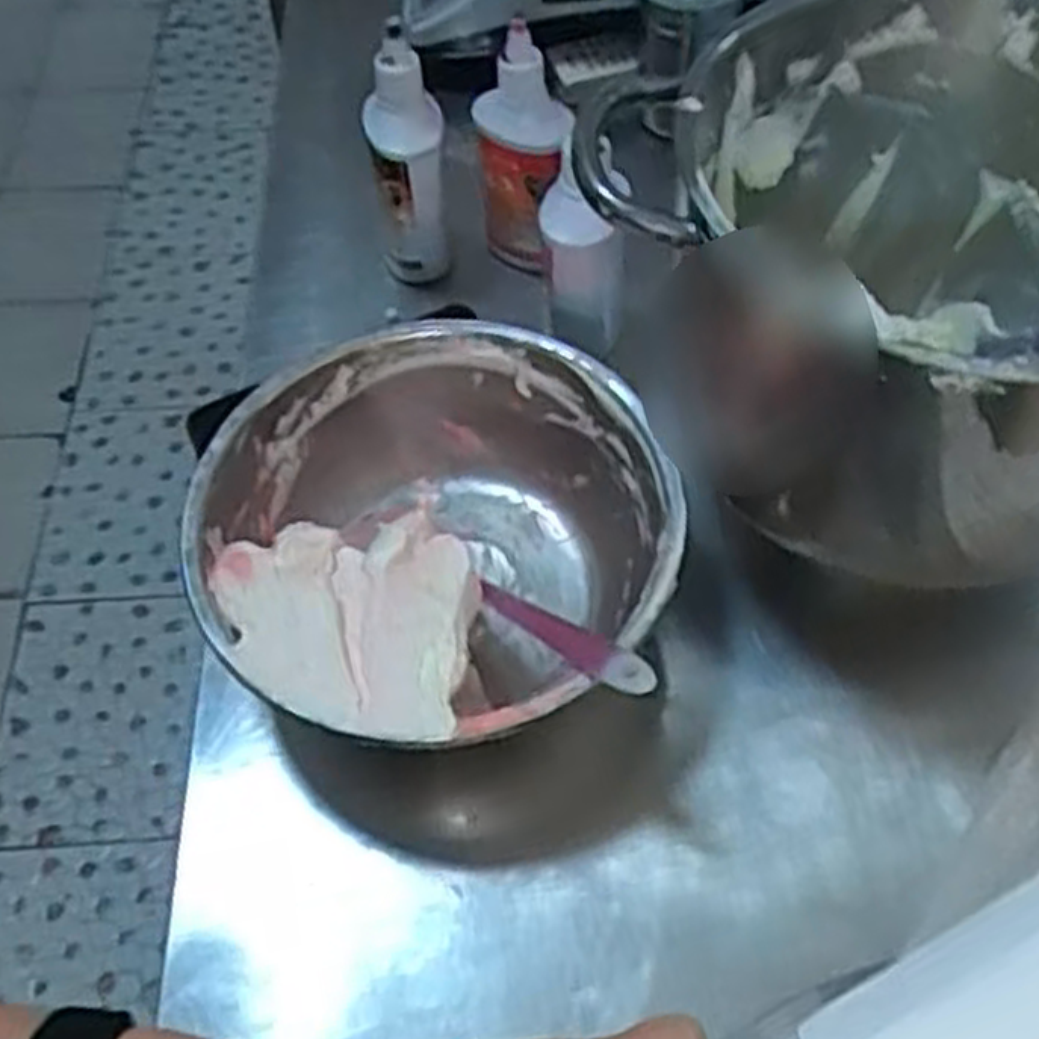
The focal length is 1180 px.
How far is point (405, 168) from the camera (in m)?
0.634
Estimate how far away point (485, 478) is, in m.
0.495
